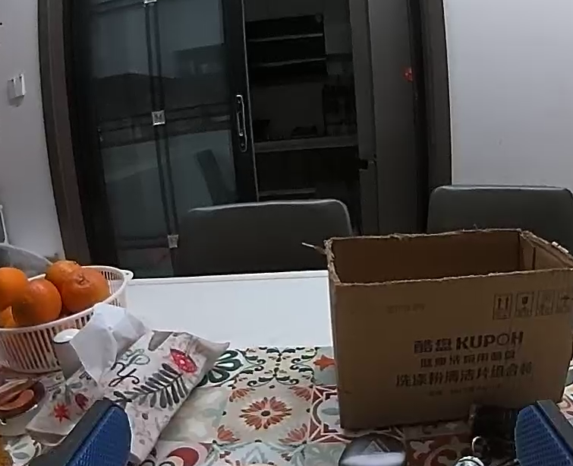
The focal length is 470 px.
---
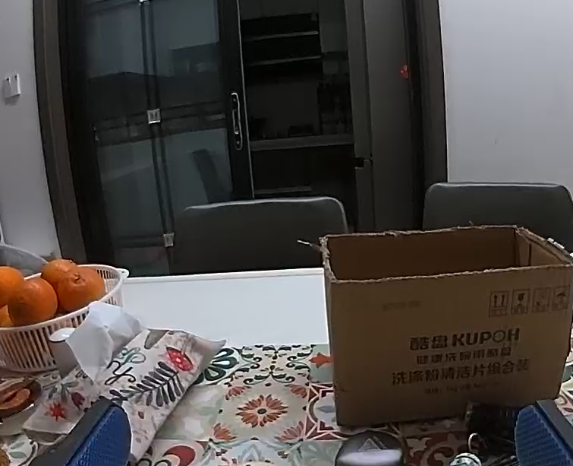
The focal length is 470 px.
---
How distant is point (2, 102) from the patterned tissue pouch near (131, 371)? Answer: 1.780 meters
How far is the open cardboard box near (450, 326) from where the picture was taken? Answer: 0.372 meters
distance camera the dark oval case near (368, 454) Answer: 0.340 meters
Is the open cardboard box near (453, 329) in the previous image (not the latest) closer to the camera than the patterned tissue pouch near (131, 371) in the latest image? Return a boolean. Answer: True
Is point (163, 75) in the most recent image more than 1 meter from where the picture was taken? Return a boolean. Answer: True
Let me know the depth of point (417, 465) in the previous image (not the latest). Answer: 0.353 meters
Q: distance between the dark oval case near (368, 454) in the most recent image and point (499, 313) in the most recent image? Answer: 0.164 meters
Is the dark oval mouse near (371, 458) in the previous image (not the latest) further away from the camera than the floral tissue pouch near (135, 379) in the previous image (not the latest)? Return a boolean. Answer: False
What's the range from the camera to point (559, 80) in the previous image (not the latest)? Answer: 1.447 meters
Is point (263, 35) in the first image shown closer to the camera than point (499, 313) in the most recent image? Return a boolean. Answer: False
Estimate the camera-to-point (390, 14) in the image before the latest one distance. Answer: 1.666 meters
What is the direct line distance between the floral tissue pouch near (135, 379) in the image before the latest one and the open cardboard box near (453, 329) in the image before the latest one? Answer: 0.305 meters
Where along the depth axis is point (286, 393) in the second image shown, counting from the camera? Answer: 0.484 meters
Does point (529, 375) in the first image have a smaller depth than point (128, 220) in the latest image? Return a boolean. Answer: True
